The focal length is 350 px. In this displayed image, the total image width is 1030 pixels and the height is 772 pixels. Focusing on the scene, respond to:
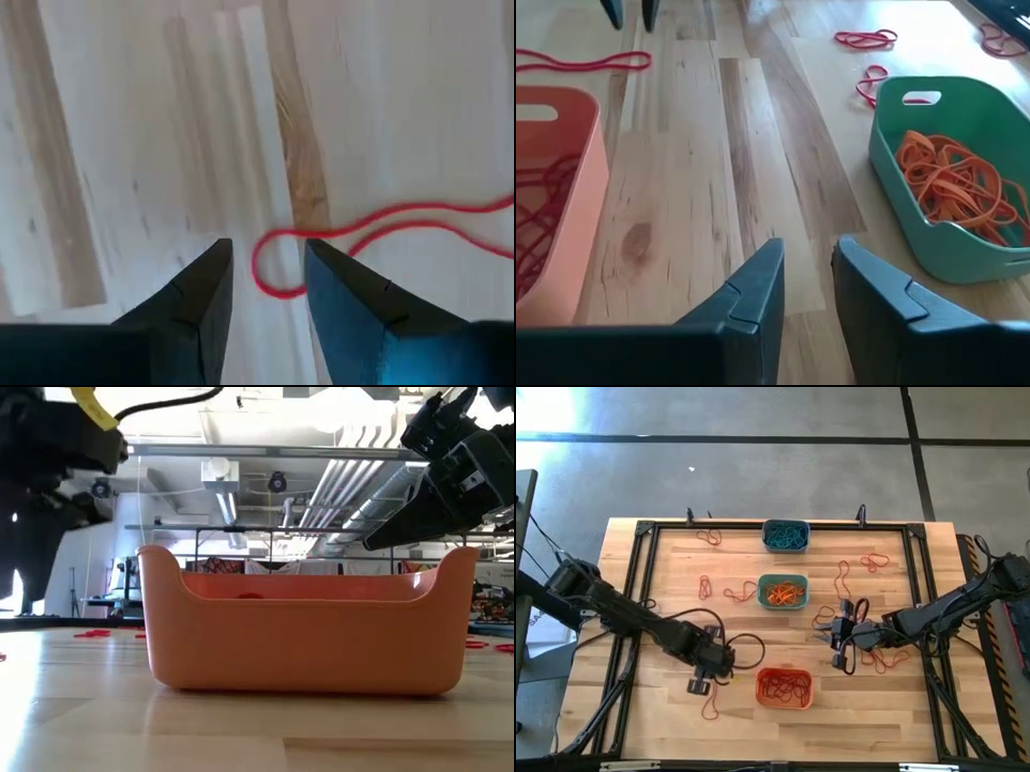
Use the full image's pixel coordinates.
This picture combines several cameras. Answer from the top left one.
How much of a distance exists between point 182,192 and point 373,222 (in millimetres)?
82

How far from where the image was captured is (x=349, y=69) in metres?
0.141

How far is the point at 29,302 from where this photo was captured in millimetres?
150

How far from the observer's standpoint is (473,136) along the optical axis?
147 mm

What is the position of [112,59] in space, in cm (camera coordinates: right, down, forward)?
(-5.8, -5.4, 13.7)

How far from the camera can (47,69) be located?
0.137m

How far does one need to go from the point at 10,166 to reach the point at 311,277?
13.2 centimetres

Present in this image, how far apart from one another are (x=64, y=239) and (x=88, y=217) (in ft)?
0.049

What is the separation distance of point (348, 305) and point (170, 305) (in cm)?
3.7

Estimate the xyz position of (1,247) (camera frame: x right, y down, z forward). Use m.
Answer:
(-0.113, 0.024, 0.146)

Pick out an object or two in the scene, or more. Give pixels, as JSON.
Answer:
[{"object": "red rubber band", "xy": [410, 218]}]

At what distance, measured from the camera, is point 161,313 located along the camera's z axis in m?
0.060

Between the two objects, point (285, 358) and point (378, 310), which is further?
point (285, 358)

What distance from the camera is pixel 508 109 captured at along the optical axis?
14.6 cm

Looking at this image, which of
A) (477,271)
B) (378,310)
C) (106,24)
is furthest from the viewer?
(477,271)

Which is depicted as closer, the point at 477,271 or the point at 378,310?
the point at 378,310

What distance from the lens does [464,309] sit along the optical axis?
0.519ft

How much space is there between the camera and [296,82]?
14.1 cm
